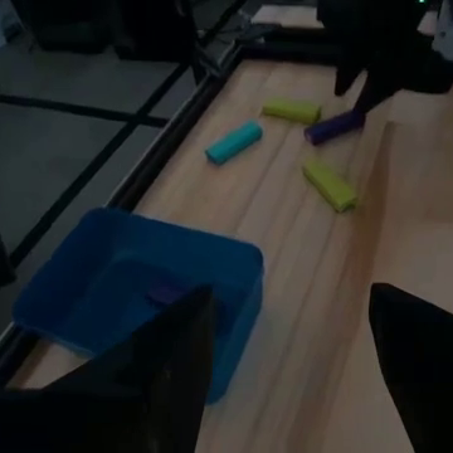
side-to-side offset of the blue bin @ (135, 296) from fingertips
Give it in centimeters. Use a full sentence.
The lateral shift required before the jaws line up with the blue bin @ (135, 296) is 12.8 cm left.
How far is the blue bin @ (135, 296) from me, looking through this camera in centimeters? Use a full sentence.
The estimated depth of the blue bin @ (135, 296) from the camera is 39.7 cm.
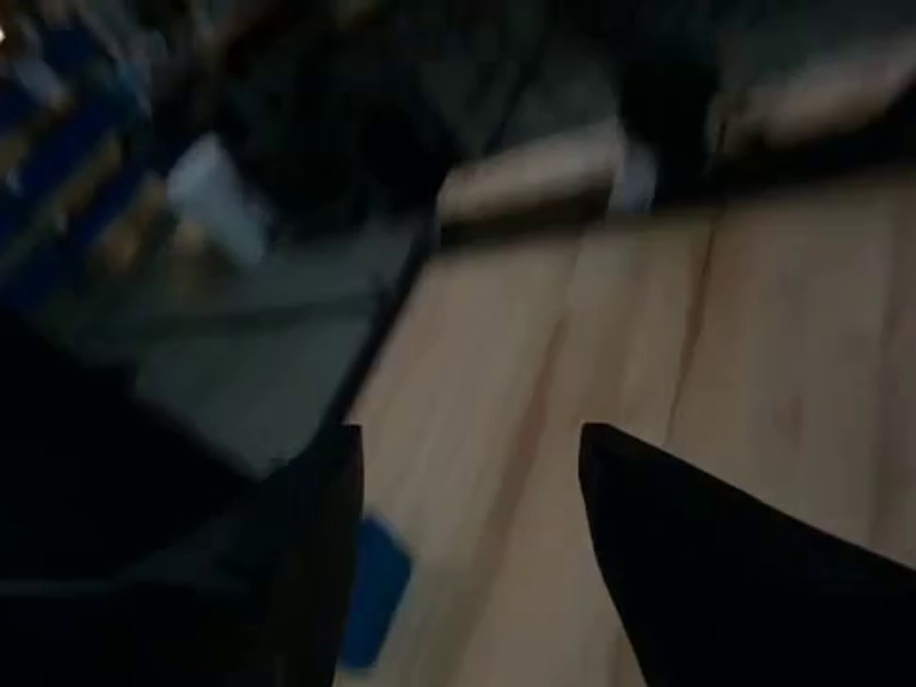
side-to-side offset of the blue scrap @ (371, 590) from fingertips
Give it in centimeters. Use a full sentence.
The lateral shift required before the jaws line up with the blue scrap @ (371, 590) is 4.7 cm left.
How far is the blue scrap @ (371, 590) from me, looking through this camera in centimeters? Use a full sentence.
The estimated depth of the blue scrap @ (371, 590) from the camera is 51.5 cm.
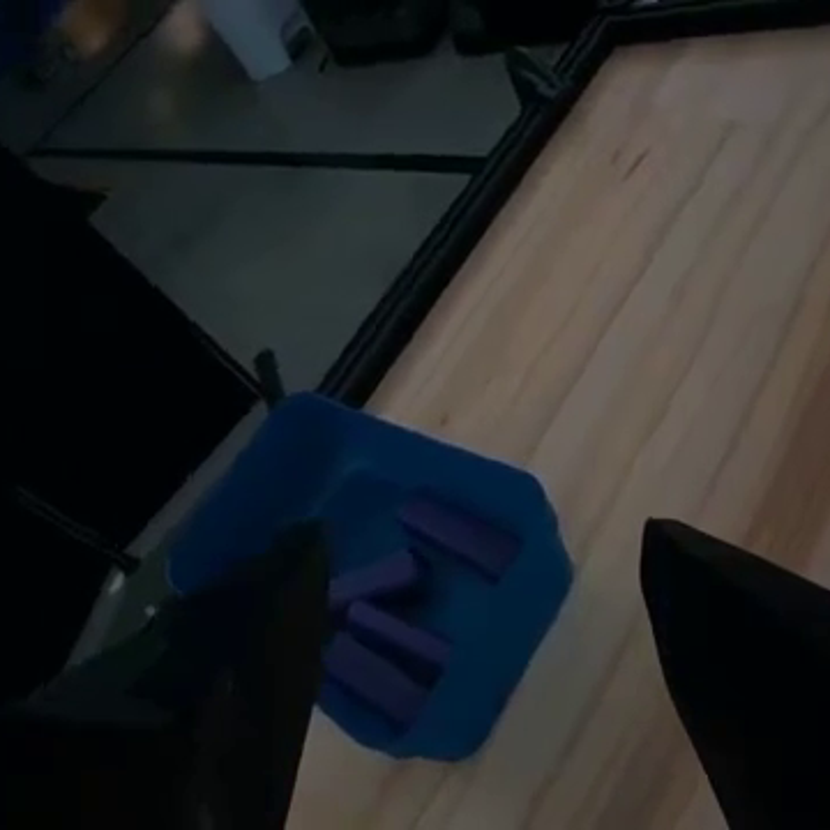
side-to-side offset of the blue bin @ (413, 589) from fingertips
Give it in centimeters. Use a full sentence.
The lateral shift required before the jaws line up with the blue bin @ (413, 589) is 1.3 cm left.
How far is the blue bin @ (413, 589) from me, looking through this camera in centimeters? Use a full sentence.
The estimated depth of the blue bin @ (413, 589) from the camera is 37.6 cm.
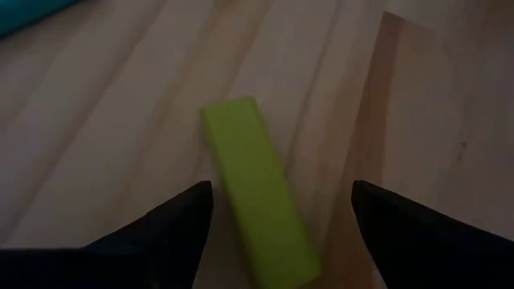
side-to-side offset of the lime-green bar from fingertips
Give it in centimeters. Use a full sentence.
The lateral shift required before the jaws line up with the lime-green bar is 1.1 cm left.
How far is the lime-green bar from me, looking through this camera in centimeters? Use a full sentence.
The estimated depth of the lime-green bar from the camera is 9.2 cm.
